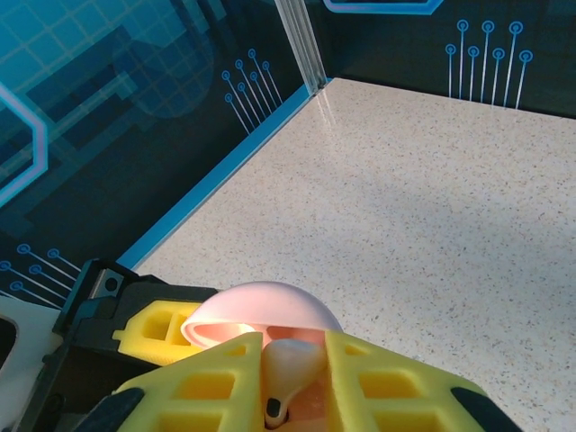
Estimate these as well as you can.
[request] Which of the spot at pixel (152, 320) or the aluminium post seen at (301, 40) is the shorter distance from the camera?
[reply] spot at pixel (152, 320)
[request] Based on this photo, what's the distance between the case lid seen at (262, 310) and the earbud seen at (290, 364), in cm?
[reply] 1.7
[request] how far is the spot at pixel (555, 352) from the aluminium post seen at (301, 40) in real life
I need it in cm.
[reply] 69.8
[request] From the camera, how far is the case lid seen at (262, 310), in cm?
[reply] 9.4
